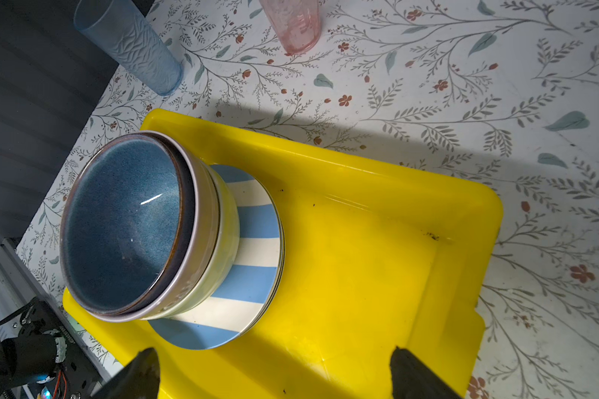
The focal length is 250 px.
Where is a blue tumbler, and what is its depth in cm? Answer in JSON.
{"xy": [113, 24], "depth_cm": 33.8}
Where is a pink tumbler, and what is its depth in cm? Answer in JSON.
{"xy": [293, 16], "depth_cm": 31.8}
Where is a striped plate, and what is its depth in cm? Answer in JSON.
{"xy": [216, 322], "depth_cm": 27.1}
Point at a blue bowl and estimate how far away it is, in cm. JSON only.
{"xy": [128, 217], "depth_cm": 27.0}
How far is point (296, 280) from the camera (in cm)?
29.2
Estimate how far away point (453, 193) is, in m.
0.18
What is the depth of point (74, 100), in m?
0.55
